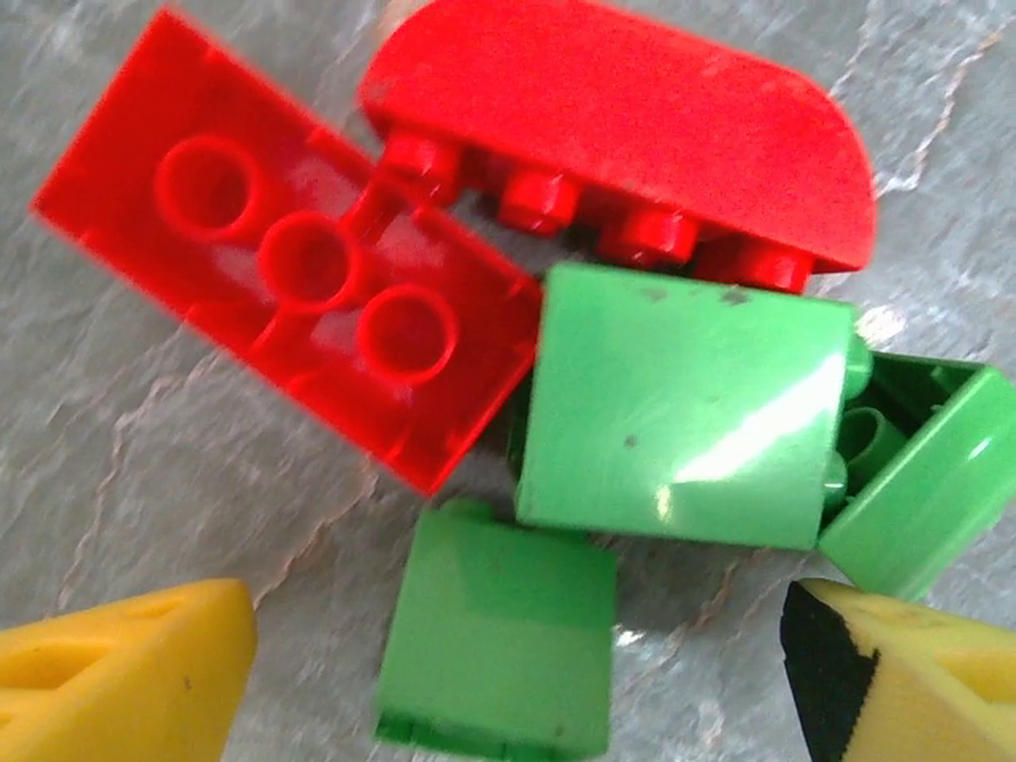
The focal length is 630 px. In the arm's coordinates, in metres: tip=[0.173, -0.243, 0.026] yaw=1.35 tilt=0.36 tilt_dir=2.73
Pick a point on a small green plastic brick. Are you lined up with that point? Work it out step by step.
Small green plastic brick: pixel (496, 670)
Where the gripper would land: (508, 613)
Gap right in the picture ≈ -0.002 m
Gap up in the picture ≈ -0.004 m
Picture right, in the arm's axes = (cos(yaw), sin(yaw)) = (cos(1.35), sin(1.35)) = (0.219, 0.976)
Picture up, in the arm's axes = (-sin(yaw), cos(yaw)) = (-0.976, 0.219)
Move = gap right · picture right + gap up · picture up = -0.002 · (0.219, 0.976) + (-0.004) · (-0.976, 0.219) = (0.003, -0.003) m
Goal = tip + move = (0.173, -0.243) + (0.003, -0.003) = (0.176, -0.246) m
Distance to move = √(0.003² + (-0.003)²) = 0.004 m
Lined up (within 0.02 m)? 0.004 < 0.02, so yes
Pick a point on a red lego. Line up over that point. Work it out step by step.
Red lego: pixel (199, 181)
Where the gripper would land: (508, 613)
Gap right in the picture ≈ -0.041 m
Gap up in the picture ≈ 0.063 m
Picture right, in the arm's axes = (cos(yaw), sin(yaw)) = (cos(1.35), sin(1.35)) = (0.219, 0.976)
Picture up, in the arm's axes = (-sin(yaw), cos(yaw)) = (-0.976, 0.219)
Move = gap right · picture right + gap up · picture up = -0.041 · (0.219, 0.976) + 0.063 · (-0.976, 0.219) = (-0.070, -0.026) m
Goal = tip + move = (0.173, -0.243) + (-0.070, -0.026) = (0.103, -0.269) m
Distance to move = √((-0.070)² + (-0.026)²) = 0.075 m
Lined up to begin with (within 0.02 m)? 0.075 ≥ 0.02, so no
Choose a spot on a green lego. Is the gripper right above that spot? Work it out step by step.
Green lego: pixel (689, 396)
Where the gripper would land: (508, 613)
Gap right in the picture ≈ 0.021 m
Gap up in the picture ≈ 0.034 m
Picture right, in the arm's axes = (cos(yaw), sin(yaw)) = (cos(1.35), sin(1.35)) = (0.219, 0.976)
Picture up, in the arm's axes = (-sin(yaw), cos(yaw)) = (-0.976, 0.219)
Move = gap right · picture right + gap up · picture up = 0.021 · (0.219, 0.976) + 0.034 · (-0.976, 0.219) = (-0.029, 0.028) m
Goal = tip + move = (0.173, -0.243) + (-0.029, 0.028) = (0.144, -0.215) m
Distance to move = √((-0.029)² + 0.028²) = 0.040 m
Lined up (within 0.02 m)? 0.040 ≥ 0.02, so no
